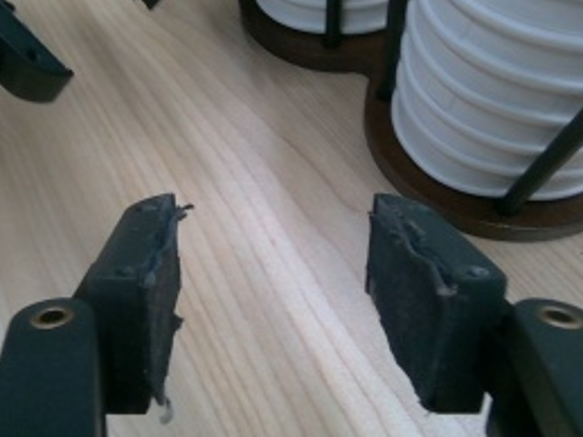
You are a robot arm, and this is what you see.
From the camera's point of view, is the surface at (307, 429) or the surface at (84, 199) farther away? Answer: The surface at (84, 199).
camera to the surface at (356, 386) distance pls
Measure in cm. Answer: 16.8 centimetres.
Depth check: which is nearer the camera, the surface at (575, 194) or the surface at (514, 402)? Answer: The surface at (514, 402).
Tell me how far into the scene the surface at (156, 275) sits, measured from the camera. Measure in cm. Answer: 7.5 centimetres.
Distance of the surface at (478, 97) from the lens in cm? Answer: 14.5 centimetres.
need distance the surface at (514, 402) to the surface at (575, 194)
Measure in cm. Answer: 13.4 centimetres.
